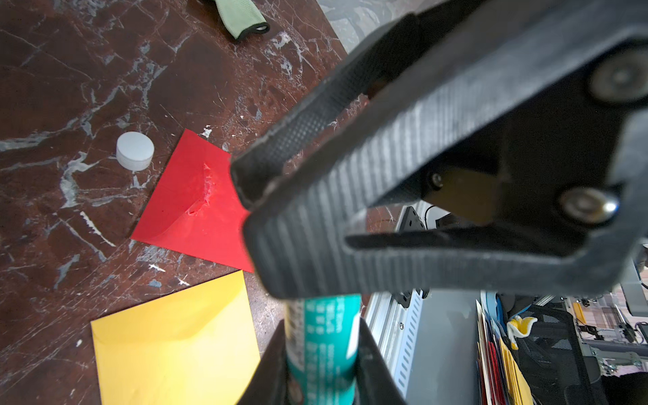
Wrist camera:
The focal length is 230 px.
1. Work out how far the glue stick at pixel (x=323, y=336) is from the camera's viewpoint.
Close to 2.3 in.
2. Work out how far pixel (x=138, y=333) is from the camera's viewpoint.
Close to 6.7 in.
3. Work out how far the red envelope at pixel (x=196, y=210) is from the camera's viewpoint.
Close to 8.5 in.
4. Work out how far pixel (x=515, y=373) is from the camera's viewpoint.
Close to 19.6 in.
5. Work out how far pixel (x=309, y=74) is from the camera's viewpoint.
Close to 15.8 in.
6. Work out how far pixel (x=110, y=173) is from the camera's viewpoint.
Close to 7.3 in.
